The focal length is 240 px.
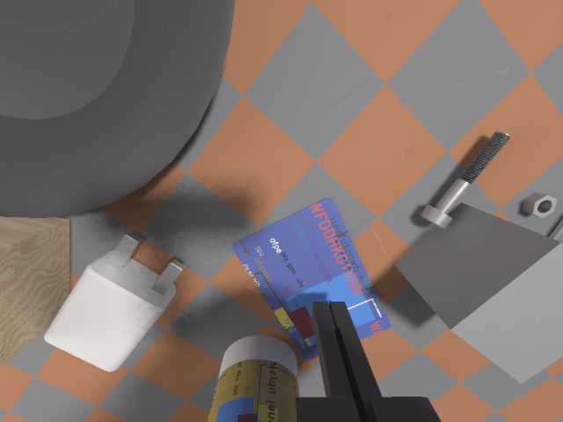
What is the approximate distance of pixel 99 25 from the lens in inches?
3.39

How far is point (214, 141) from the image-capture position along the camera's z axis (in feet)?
0.338

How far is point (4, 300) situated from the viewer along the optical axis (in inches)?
3.57

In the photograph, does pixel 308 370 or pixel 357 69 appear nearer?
pixel 357 69

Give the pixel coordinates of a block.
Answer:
[493, 287]

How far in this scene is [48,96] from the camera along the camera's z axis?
0.305 ft

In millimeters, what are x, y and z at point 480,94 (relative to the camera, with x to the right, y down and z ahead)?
(81, -48, 98)

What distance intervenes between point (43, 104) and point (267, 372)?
149 mm

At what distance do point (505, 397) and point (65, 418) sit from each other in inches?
11.24

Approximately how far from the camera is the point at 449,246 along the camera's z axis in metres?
0.103

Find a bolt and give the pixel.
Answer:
(464,181)

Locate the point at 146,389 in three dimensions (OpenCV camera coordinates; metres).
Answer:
(-0.084, 0.110, 0.149)

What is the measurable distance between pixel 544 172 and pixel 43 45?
0.692ft

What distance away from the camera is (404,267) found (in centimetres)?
11.7

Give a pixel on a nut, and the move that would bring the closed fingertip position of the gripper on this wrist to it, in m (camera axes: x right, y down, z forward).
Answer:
(544, 206), offset (0.100, -0.049, -0.003)

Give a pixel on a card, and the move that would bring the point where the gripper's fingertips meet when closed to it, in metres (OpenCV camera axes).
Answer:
(310, 272), offset (-0.007, -0.015, 0.008)

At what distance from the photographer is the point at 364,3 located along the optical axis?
0.289ft

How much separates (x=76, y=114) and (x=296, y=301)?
12.8 cm

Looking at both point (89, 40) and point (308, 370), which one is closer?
point (89, 40)

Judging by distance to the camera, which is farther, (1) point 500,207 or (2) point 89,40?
(1) point 500,207

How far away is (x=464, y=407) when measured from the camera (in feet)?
0.519

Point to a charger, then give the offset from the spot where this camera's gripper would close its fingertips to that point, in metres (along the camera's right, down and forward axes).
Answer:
(113, 307), offset (-0.095, -0.005, -0.010)
